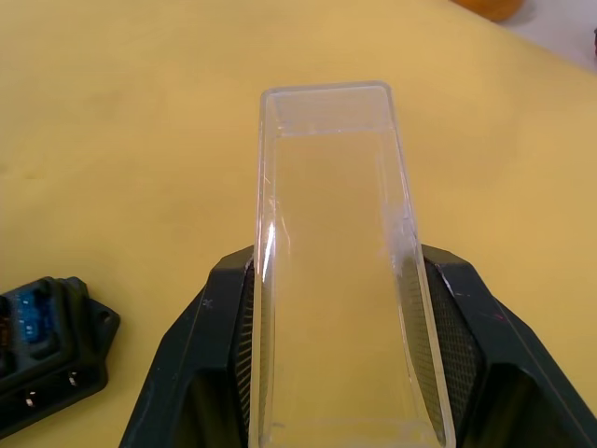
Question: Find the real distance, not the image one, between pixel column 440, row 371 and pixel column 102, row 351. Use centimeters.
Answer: 12.5

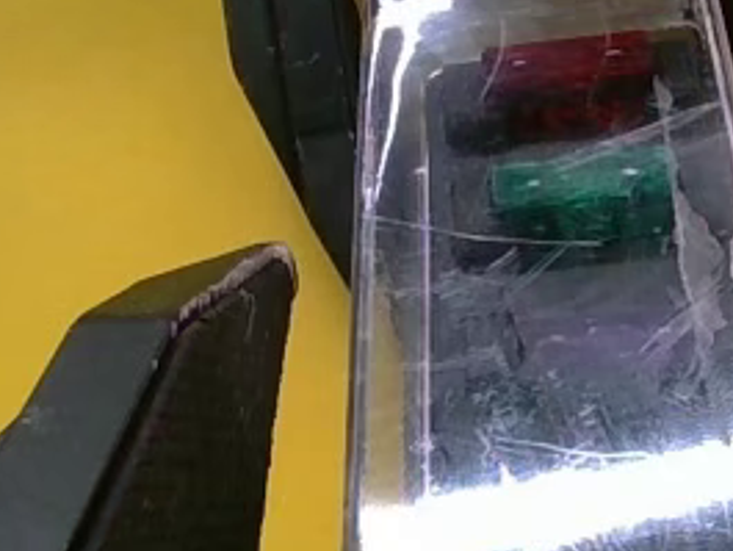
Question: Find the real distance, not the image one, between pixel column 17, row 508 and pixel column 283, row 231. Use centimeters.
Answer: 8.2

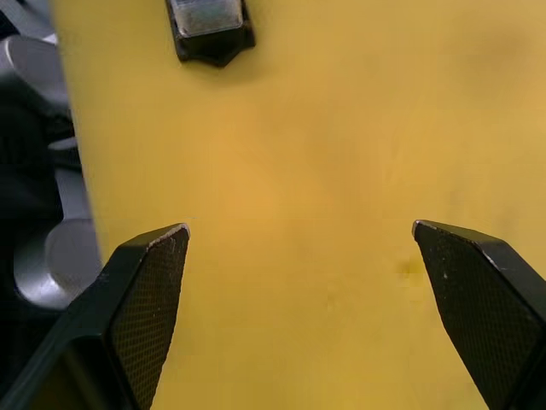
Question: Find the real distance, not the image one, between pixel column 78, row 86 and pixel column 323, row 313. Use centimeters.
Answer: 18.9

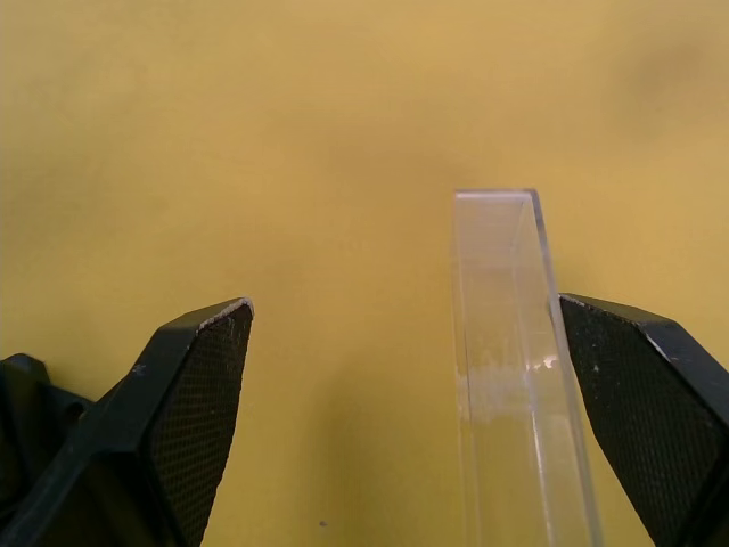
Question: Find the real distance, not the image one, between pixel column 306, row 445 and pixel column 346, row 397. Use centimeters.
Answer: 1.5

